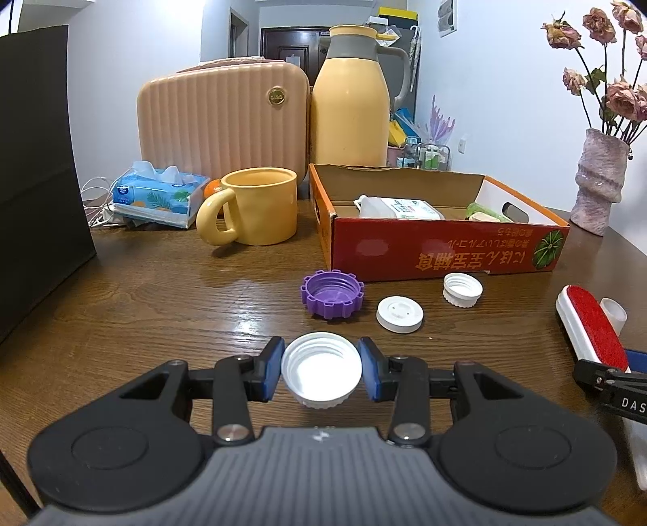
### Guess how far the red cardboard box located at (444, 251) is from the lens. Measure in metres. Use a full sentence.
Looking through the camera, the red cardboard box located at (444, 251) is about 0.294 metres away.

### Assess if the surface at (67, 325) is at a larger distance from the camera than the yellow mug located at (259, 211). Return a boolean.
false

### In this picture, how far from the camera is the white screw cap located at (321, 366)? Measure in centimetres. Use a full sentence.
The z-distance from the camera to the white screw cap located at (321, 366) is 13.6 centimetres.

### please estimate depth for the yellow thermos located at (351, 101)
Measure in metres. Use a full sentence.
The yellow thermos located at (351, 101) has a depth from the camera of 0.430 metres.

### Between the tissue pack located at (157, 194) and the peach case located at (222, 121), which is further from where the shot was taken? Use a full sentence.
For the peach case located at (222, 121) versus the tissue pack located at (157, 194), the deeper object is the peach case.

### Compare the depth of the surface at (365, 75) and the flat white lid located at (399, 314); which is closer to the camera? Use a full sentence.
The nearer to the camera, of the surface at (365, 75) and the flat white lid located at (399, 314), is the flat white lid located at (399, 314).

